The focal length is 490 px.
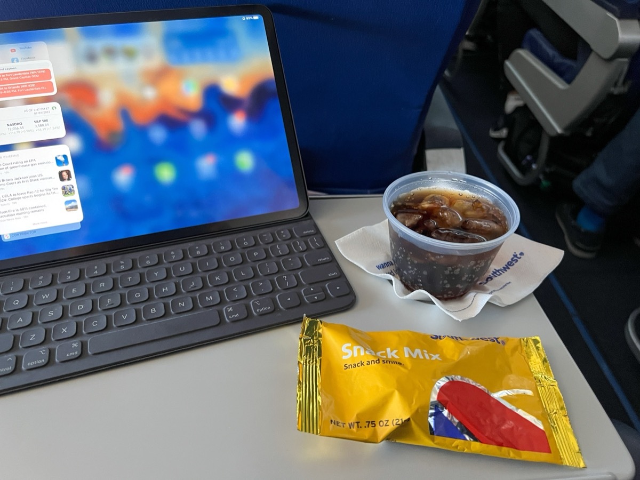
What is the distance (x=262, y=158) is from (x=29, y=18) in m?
0.27

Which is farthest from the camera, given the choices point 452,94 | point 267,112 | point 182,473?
point 452,94

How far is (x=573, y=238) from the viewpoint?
1501 mm

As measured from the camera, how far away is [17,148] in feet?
1.57

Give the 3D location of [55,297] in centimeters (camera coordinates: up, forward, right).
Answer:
(-5, 46, -25)

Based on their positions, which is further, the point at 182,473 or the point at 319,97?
the point at 319,97

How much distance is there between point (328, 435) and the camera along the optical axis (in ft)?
1.17

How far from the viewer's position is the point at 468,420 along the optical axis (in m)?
0.37

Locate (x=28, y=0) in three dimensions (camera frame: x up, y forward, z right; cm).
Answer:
(24, 49, -29)

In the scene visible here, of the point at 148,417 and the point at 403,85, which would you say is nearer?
the point at 148,417

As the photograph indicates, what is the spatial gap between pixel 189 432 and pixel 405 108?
1.53 feet

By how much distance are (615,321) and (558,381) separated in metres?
1.04

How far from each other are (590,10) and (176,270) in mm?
1230

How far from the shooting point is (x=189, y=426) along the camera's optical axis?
380 mm

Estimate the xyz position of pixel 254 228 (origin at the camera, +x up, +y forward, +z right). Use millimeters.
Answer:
(14, 563, -76)

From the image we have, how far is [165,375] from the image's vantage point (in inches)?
16.4

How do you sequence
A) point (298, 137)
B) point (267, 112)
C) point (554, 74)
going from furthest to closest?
point (554, 74), point (298, 137), point (267, 112)

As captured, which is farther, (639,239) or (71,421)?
(639,239)

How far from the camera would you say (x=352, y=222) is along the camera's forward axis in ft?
1.99

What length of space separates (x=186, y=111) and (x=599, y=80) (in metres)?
1.12

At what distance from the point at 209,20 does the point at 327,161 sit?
0.80 ft

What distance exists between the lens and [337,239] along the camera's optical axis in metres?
0.57

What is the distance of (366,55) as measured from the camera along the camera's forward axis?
0.59 meters
